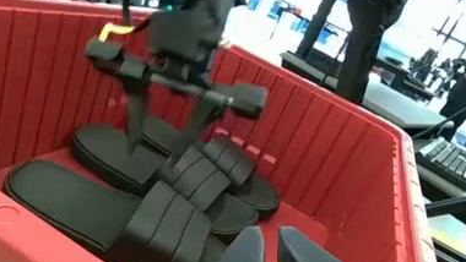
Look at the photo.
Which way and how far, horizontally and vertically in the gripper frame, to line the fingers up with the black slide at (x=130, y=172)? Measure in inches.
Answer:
The gripper should go 5.4 inches to the left and 4.4 inches down.
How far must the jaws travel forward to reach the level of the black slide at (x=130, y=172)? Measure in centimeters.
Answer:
36.1 centimeters or so.
